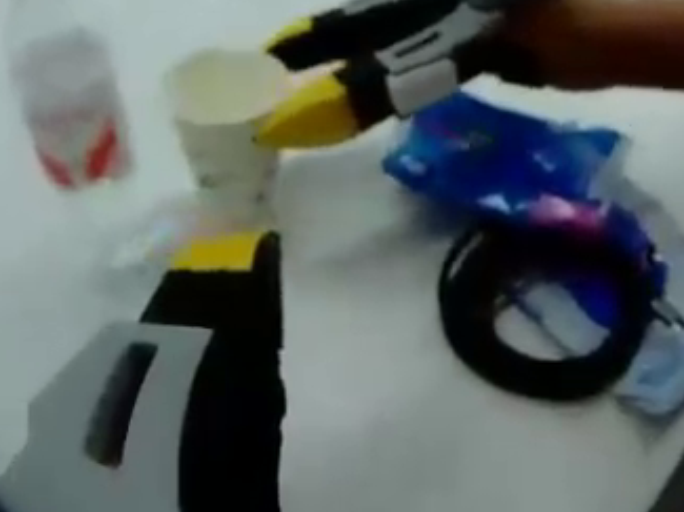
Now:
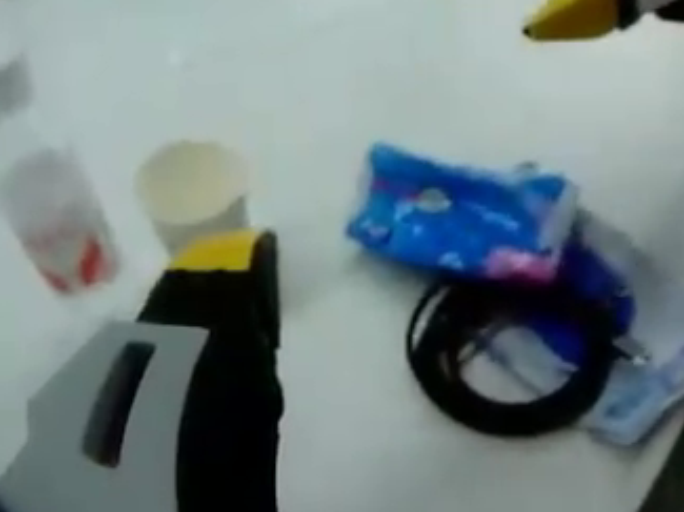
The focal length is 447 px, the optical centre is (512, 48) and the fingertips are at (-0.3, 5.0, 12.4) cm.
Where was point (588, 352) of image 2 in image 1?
[621, 316]
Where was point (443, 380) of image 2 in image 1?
[472, 330]
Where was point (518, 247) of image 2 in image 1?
[567, 195]
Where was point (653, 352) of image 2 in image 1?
out of view
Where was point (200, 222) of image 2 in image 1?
[230, 124]
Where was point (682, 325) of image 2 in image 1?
out of view
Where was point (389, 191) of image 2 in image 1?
[430, 130]
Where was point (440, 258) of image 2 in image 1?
[484, 198]
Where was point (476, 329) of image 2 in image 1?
[510, 281]
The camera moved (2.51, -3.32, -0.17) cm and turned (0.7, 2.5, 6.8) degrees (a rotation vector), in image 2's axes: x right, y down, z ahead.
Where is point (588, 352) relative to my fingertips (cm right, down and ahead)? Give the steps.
Same point in image 1: (621, 316)
Lens distortion: too large to triangulate
Depth ≈ 20.2 cm
Right of the camera ≈ 4.2 cm
Down from the camera ≈ 16.7 cm
From the fingertips = (right, down, depth) − fingertips = (4.2, 16.7, 20.2) − (-0.3, 5.0, 12.4) = (4.5, 11.7, 7.8) cm
Would closing now pinch that exact spot? no
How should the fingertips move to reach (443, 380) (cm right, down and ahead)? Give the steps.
Same point in image 1: (472, 330)
Lens distortion: too large to triangulate
Depth ≈ 18.1 cm
Right of the camera ≈ -3.5 cm
Down from the camera ≈ 17.0 cm
From the fingertips = (right, down, depth) − fingertips = (-3.5, 17.0, 18.1) − (-0.3, 5.0, 12.4) = (-3.2, 12.0, 5.7) cm
Would closing now pinch that exact spot? no
